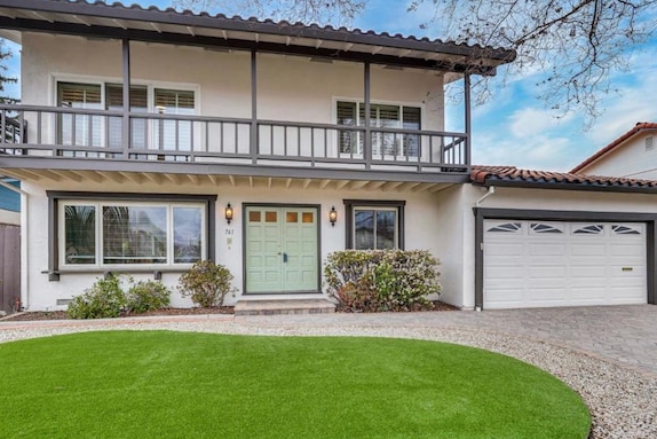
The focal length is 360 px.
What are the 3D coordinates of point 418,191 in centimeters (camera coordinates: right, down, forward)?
(227, -69, 900)

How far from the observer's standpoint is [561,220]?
840 cm

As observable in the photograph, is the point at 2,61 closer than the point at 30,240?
No

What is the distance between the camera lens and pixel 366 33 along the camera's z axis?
6970mm

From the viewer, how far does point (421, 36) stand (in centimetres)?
704

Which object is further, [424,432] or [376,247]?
[376,247]

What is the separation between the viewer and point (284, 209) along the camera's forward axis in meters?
8.55

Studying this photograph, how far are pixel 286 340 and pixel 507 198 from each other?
5.97m

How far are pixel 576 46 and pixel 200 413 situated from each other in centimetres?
628

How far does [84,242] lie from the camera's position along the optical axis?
7730mm

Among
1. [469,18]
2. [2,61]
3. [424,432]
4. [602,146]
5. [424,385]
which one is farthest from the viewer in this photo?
[2,61]

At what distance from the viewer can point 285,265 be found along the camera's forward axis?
28.0 feet

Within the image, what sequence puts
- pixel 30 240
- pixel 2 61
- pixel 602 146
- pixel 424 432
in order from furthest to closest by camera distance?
pixel 2 61 > pixel 602 146 > pixel 30 240 > pixel 424 432

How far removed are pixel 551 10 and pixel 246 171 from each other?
5392mm

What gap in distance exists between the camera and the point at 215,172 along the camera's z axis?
23.0 ft

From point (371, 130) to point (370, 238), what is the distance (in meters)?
2.75

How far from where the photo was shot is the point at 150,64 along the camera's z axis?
7998 millimetres

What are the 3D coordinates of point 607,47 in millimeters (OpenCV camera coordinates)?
(3685, -2267, 4763)

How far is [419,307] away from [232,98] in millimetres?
6424

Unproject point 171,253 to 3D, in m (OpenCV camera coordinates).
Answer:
(-3.55, 0.78, 7.99)

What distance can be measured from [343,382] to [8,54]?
85.3 ft

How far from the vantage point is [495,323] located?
6.65 m

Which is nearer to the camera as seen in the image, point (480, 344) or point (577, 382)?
point (577, 382)
